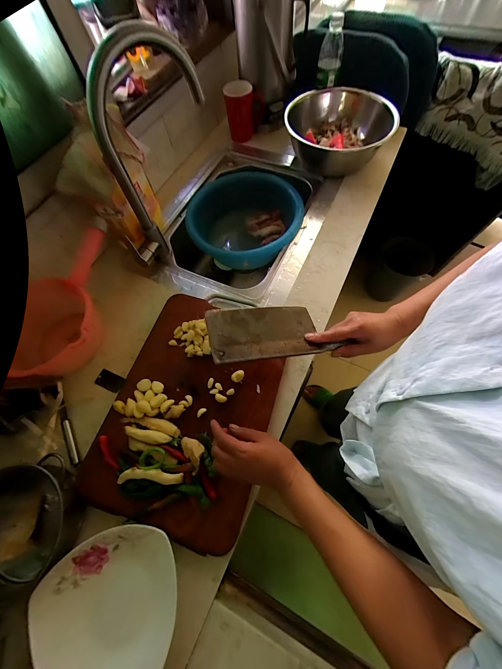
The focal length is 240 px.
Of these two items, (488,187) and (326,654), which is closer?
(326,654)

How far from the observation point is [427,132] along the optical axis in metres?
0.834

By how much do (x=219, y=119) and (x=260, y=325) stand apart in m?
0.828

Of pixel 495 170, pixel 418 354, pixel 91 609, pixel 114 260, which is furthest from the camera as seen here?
pixel 495 170

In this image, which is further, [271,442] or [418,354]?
[271,442]

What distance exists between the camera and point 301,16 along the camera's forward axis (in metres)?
1.032

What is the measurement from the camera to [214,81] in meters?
0.703

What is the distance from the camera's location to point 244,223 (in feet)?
2.539

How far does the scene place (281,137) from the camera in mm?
761

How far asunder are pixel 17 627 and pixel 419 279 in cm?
169.7

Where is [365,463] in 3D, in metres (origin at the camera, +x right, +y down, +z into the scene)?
(0.141, 0.159, 0.301)

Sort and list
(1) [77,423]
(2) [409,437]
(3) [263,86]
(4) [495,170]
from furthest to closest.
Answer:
(4) [495,170] > (3) [263,86] > (1) [77,423] > (2) [409,437]

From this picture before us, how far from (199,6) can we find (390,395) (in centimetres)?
107.2

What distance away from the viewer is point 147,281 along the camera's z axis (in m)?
0.586

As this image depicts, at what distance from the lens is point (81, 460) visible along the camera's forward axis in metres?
0.431

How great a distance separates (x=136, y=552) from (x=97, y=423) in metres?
0.220

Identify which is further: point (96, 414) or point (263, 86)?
point (263, 86)

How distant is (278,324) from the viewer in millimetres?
394

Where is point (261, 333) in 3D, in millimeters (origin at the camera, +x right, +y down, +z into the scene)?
(15, -2, 366)

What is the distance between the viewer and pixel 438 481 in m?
0.166

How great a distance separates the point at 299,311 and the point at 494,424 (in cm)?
28.5

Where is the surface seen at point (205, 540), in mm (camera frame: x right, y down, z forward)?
(-67, 302, 358)

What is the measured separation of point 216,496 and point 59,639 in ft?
0.853
